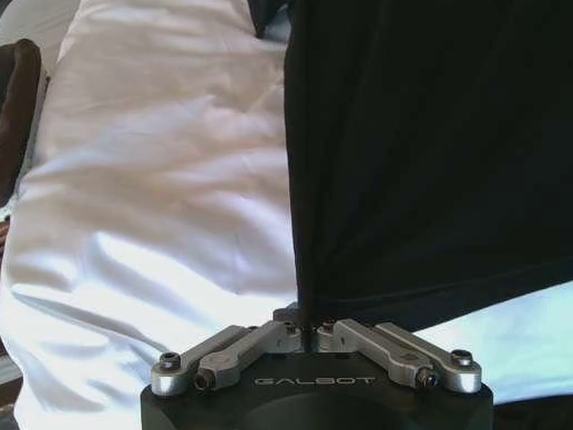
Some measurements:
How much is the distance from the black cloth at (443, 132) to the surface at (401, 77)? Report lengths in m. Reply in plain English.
The straight-line distance between the black cloth at (443, 132) and the surface at (401, 77) is 0.064 m.

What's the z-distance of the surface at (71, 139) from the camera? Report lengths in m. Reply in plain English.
In this image, the depth of the surface at (71, 139) is roughly 0.430 m.

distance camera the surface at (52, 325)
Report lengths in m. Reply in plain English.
The estimated depth of the surface at (52, 325) from the camera is 0.291 m.

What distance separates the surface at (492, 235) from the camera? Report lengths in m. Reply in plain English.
The surface at (492, 235) sits 0.272 m from the camera.

